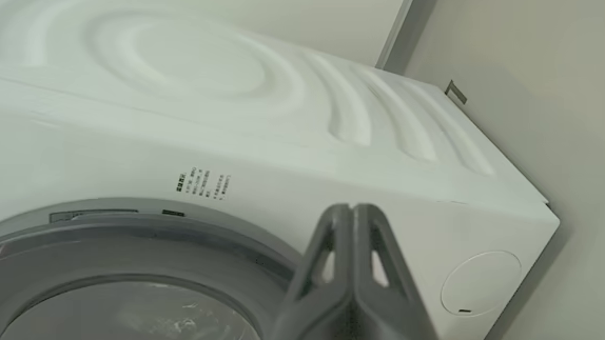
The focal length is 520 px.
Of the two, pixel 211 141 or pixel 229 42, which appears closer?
pixel 211 141

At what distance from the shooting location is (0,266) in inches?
17.63

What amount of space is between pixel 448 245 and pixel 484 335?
17.3cm

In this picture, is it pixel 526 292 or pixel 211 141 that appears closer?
pixel 211 141

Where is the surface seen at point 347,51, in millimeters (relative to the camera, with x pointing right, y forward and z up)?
(89, 1070, 239)

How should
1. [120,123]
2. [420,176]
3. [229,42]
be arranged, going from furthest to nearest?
[229,42]
[420,176]
[120,123]

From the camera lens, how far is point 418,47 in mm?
1117

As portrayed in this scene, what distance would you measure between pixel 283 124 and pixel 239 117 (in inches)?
1.91

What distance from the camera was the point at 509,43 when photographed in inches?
31.86

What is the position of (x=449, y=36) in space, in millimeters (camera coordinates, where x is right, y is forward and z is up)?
(280, 1002, 255)

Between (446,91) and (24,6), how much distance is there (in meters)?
0.675

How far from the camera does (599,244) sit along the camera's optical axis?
55.4cm

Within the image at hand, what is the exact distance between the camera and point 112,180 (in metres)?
0.473

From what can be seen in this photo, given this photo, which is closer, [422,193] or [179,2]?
[422,193]

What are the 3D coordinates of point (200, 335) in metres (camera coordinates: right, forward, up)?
(-0.124, 0.618, -0.200)

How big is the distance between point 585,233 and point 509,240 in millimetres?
93

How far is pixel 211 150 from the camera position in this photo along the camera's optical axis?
476 millimetres

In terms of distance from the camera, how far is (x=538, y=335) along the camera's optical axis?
0.606 meters

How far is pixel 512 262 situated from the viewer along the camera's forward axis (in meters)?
0.589

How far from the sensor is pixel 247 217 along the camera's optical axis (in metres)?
0.508

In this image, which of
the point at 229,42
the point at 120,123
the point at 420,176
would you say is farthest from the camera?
the point at 229,42

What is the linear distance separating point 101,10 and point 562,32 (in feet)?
2.021

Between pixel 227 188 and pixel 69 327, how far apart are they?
25.0 cm
